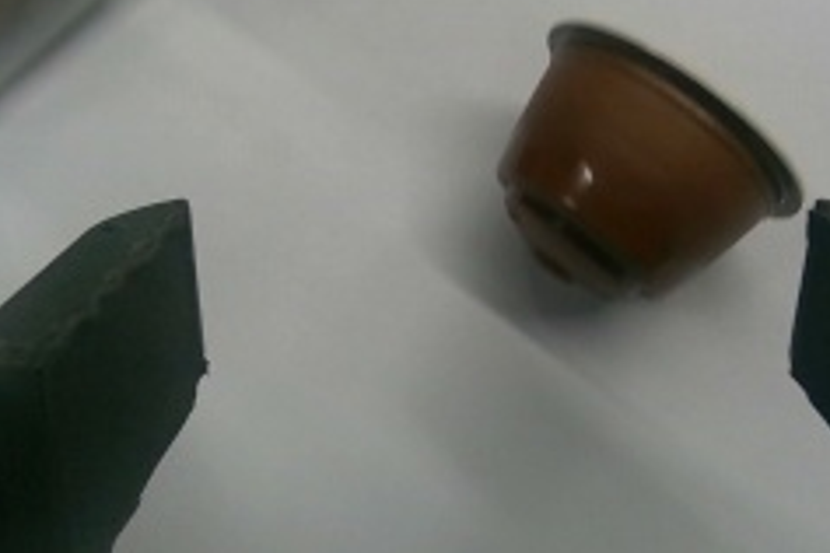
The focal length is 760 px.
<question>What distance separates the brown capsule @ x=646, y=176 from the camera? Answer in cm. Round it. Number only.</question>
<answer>12</answer>
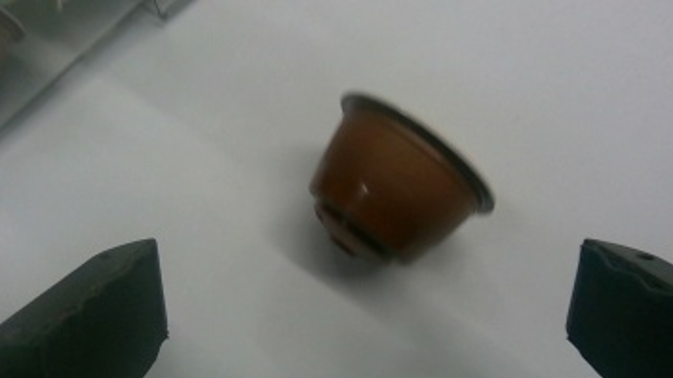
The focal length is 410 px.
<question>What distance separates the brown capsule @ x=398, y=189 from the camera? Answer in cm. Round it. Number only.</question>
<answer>10</answer>
